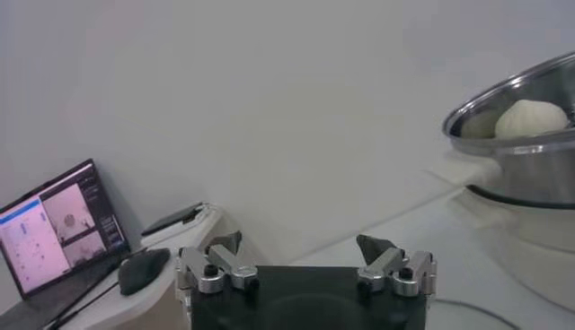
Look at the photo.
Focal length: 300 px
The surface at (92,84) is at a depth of 68.7 cm.
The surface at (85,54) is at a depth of 67.4 cm.
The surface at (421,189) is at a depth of 65.9 cm.
